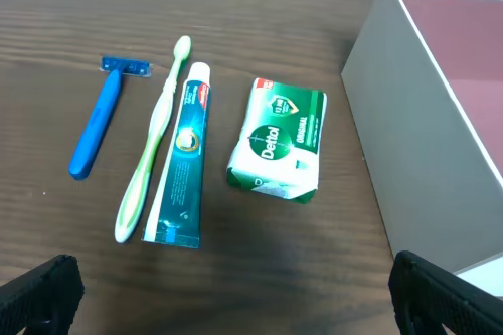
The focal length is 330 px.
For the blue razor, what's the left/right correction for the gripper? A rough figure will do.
Left: 91 mm.

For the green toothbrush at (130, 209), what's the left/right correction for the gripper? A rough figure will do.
Left: 60 mm.

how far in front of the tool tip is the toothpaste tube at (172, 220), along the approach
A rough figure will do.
About 90 mm.

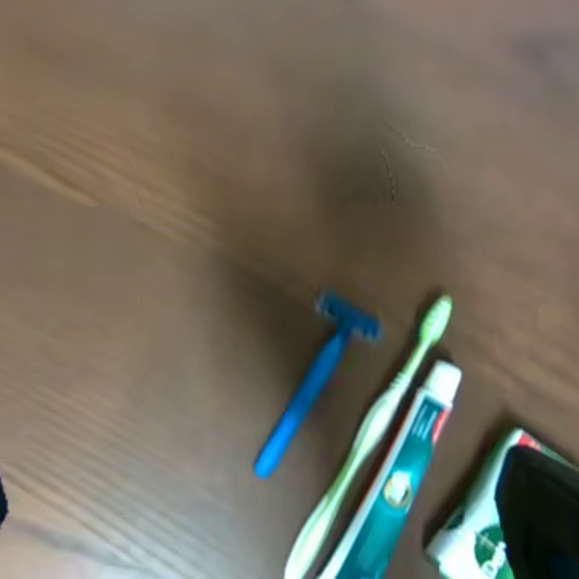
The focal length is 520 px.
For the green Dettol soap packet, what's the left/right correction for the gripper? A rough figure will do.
Right: 120 mm.

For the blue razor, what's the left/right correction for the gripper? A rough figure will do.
Right: 74 mm.

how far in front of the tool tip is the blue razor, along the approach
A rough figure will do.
About 213 mm.

